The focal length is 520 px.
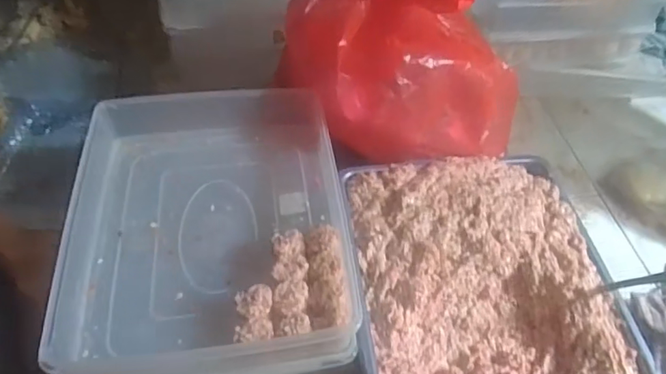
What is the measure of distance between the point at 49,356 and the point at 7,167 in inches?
19.69

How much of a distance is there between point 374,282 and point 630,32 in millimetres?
747

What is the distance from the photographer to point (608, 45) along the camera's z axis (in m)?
0.973

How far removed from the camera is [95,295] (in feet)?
1.864

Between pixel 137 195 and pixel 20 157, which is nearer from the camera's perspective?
pixel 137 195

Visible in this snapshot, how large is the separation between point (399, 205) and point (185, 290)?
0.888 feet

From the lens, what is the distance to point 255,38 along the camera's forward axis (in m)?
0.962

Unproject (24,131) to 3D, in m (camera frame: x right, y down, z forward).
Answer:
(-0.506, -0.091, 0.901)

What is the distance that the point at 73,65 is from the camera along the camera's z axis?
1062 millimetres

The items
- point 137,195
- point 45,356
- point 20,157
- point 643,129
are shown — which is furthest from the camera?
point 643,129

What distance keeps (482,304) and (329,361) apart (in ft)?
0.658

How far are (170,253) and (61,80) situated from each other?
1.971 feet

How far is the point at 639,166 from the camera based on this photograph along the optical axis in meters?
0.852

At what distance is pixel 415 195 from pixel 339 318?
0.677 feet

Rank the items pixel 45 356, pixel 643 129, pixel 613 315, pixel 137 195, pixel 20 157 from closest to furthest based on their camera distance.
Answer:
pixel 45 356 → pixel 613 315 → pixel 137 195 → pixel 20 157 → pixel 643 129

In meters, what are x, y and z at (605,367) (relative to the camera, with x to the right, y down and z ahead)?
(0.288, 0.191, 0.527)

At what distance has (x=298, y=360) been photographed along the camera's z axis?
512mm

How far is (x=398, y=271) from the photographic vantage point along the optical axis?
0.615m

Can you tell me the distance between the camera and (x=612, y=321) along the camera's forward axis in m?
0.556

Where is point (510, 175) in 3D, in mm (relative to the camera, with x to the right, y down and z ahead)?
(240, -16, 691)

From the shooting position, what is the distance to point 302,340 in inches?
19.57

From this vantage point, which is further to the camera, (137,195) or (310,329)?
(137,195)

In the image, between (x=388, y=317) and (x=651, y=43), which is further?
(x=651, y=43)
